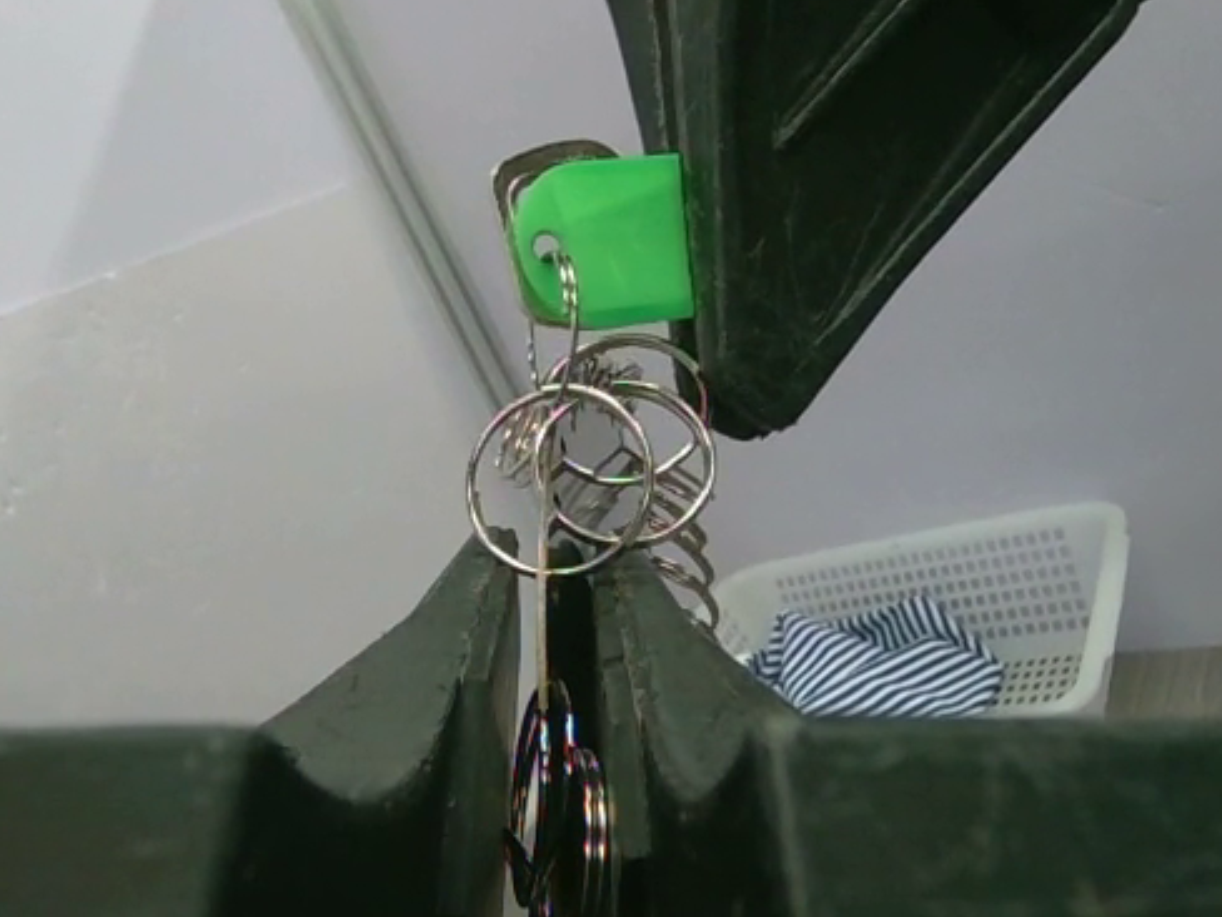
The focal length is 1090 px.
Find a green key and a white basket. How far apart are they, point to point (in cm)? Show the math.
Green key: pixel (602, 206), depth ≈ 13.3 cm
White basket: pixel (1022, 572), depth ≈ 83.0 cm
Offset in the image plane ≈ 37.3 cm
Depth offset = 83.0 - 13.3 = 69.7 cm
Distance = sqrt(offset in the image plane^2 + depth offset^2) = sqrt(37.3^2 + 69.7^2) = 79.1 cm
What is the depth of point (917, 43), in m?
0.145
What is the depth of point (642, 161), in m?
0.137
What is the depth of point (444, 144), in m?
0.983
